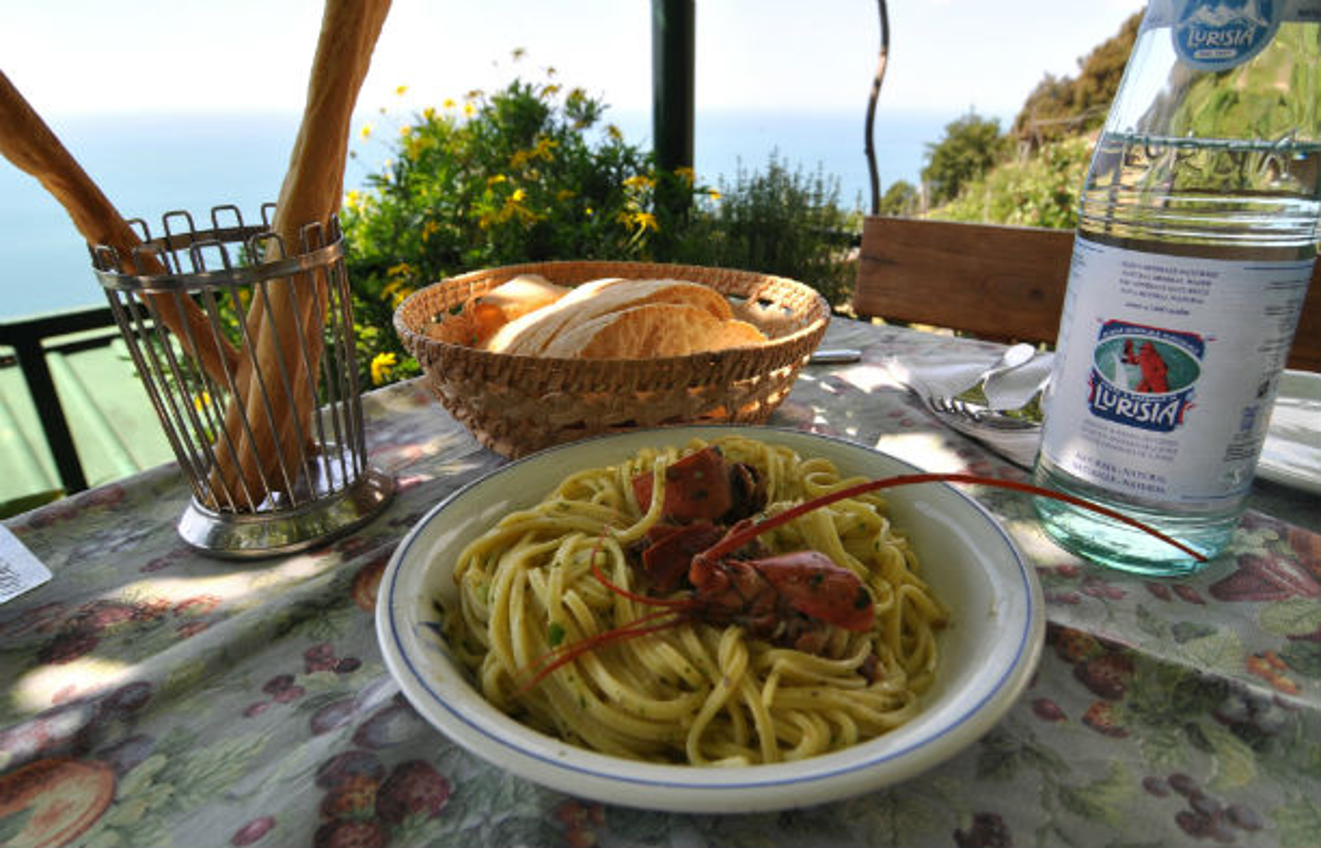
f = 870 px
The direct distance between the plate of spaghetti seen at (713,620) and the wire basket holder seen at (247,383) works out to 0.26 meters.
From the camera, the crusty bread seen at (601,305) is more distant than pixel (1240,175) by 0.12 meters.
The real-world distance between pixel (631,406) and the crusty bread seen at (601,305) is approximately 0.09 meters.
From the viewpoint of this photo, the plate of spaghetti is 0.31 meters away.
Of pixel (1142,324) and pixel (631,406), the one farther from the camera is pixel (631,406).
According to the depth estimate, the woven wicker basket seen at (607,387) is 0.42 meters from the camera.
